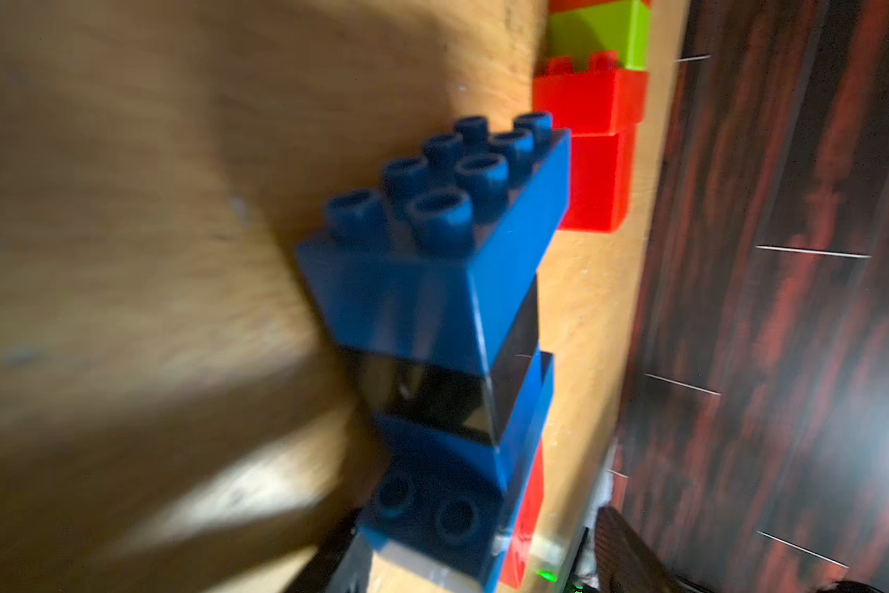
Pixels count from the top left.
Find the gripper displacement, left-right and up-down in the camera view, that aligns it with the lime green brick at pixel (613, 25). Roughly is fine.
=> Right: 48 millimeters, up: 118 millimeters
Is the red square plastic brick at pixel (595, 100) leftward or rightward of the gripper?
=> Right
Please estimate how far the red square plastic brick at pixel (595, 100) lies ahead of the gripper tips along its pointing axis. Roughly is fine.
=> Approximately 82 millimeters
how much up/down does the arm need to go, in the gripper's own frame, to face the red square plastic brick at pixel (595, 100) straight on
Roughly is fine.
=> Up: 96 millimeters
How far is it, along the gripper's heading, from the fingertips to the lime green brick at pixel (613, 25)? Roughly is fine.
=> Approximately 92 millimeters
